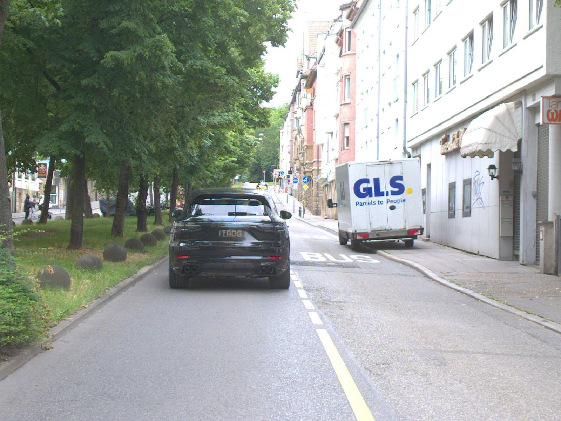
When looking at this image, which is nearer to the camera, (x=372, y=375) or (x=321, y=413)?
(x=321, y=413)

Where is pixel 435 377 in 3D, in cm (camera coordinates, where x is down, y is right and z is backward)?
(146, 137, -1061)

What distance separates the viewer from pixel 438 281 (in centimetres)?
2594

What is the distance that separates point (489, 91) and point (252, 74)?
779 cm

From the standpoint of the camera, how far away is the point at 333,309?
56.7ft

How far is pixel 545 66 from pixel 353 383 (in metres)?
17.8

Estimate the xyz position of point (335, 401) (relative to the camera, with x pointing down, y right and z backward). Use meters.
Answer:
(1.41, 0.41, -8.92)

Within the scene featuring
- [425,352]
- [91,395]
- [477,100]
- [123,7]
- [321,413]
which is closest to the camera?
[321,413]

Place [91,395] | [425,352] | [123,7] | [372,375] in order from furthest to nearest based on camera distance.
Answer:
1. [123,7]
2. [425,352]
3. [372,375]
4. [91,395]

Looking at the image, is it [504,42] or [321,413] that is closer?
[321,413]

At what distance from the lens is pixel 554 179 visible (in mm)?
27474

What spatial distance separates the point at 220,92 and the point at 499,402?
18.8m

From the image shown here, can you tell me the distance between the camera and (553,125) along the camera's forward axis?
25109 millimetres

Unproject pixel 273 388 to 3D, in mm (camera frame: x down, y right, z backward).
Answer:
(1407, -55, -9552)

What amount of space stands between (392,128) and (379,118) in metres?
6.72

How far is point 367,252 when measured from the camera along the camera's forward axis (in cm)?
3792

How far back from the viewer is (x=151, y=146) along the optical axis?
93.0 ft

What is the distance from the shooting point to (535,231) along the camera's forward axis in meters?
27.5

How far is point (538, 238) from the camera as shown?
2753cm

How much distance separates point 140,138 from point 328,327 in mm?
12343

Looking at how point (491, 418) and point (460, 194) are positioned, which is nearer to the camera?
point (491, 418)

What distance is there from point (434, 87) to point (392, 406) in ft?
118

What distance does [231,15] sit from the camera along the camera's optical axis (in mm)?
26714
